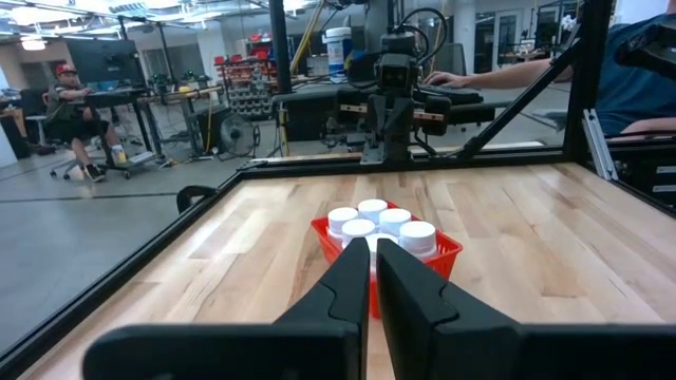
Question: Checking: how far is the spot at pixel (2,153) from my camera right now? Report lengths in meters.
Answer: 3.371 m

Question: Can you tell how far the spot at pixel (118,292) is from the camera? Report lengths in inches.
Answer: 14.0 in

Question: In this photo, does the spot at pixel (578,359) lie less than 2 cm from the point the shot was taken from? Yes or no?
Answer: no

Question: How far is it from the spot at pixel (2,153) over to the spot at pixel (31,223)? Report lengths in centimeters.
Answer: 160.9 cm

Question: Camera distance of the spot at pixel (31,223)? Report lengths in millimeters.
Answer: 2421 mm

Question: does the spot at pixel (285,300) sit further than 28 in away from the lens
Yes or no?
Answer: no

